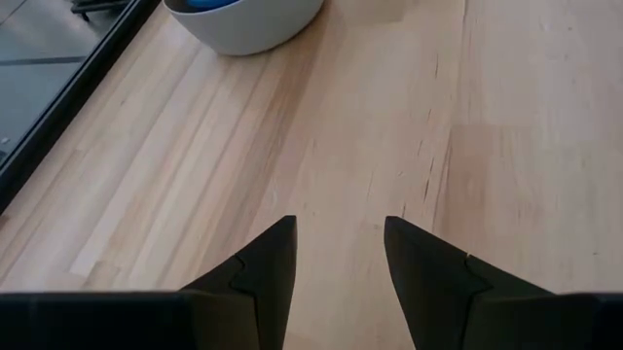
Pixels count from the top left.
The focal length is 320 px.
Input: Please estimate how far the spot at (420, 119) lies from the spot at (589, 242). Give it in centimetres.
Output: That's roughly 11.0 cm.
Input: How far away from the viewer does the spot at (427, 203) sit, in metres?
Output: Roughly 0.178 m.
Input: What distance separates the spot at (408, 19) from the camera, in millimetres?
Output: The depth is 261 mm.
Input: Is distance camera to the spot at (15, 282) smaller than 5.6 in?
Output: no
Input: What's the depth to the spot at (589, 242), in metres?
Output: Estimated at 0.145 m.
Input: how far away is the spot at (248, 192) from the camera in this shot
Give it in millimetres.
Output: It's 221 mm away.
